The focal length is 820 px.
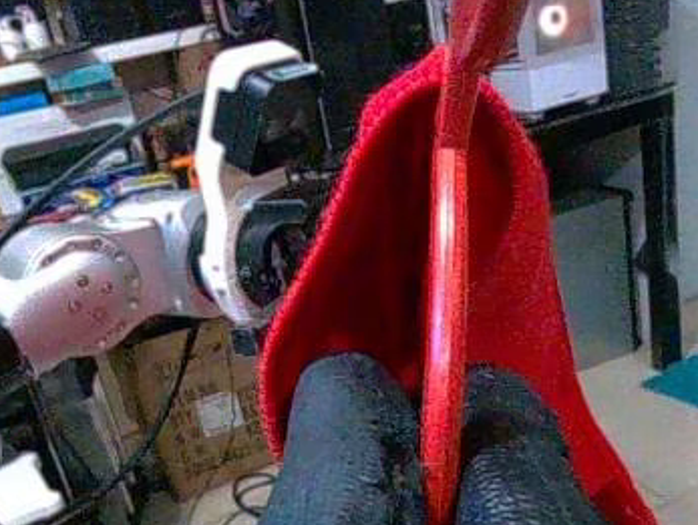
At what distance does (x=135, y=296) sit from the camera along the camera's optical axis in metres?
0.398

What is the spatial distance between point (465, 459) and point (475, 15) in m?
0.039

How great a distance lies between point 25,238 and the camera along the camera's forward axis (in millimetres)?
389

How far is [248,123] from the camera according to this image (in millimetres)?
362

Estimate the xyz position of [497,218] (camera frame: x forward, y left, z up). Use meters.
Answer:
(0.113, -0.020, 0.006)

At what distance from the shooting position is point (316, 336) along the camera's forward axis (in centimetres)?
11.3

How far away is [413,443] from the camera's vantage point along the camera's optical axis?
2.78 inches

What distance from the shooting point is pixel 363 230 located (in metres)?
0.107

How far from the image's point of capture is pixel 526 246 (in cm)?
11.6

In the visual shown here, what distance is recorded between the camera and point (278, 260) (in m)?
0.381

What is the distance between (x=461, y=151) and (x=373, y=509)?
0.120ft

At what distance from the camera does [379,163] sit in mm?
105

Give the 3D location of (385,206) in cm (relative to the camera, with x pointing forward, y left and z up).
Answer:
(10.6, -0.5, 0.7)

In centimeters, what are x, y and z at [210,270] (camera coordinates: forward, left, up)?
(39.1, 6.7, -0.4)
